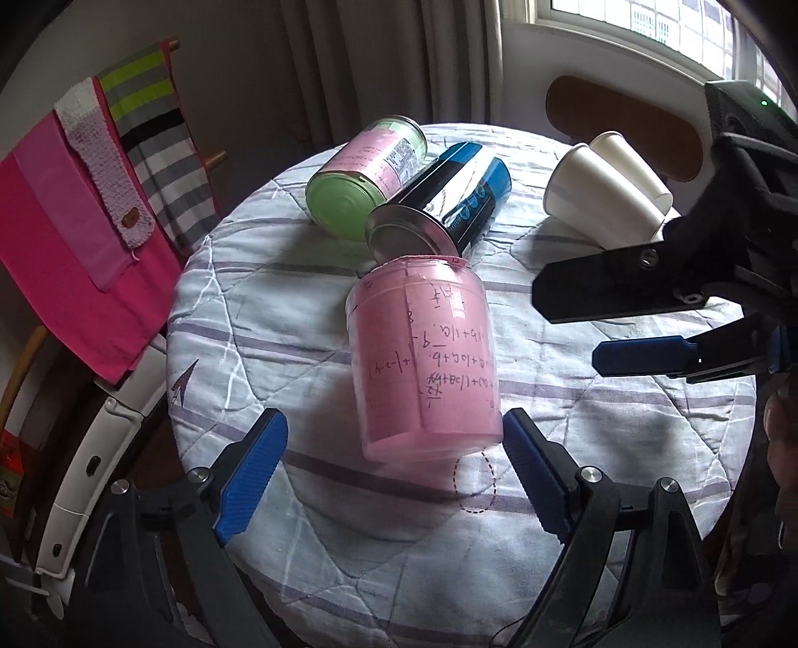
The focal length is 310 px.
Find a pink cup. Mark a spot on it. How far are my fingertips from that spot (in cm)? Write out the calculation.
Where the fingertips would meet: at (391, 408), depth ≈ 13.1 cm
Pink cup: at (417, 316), depth ≈ 10.5 cm
Ahead = object depth - fingertip depth = 10.5 - 13.1 = -2.6 cm
Right of the fingertips ≈ 0.9 cm
Down from the fingertips ≈ -3.9 cm
Total distance = √(ahead² + right² + down²) = √((-2.6)² + 0.9² + (-3.9)²) = 4.8 cm
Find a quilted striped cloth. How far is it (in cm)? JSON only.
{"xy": [178, 187], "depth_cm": 66.0}
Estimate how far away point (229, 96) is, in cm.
77.0
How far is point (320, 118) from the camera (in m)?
0.945
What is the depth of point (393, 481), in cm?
12.7
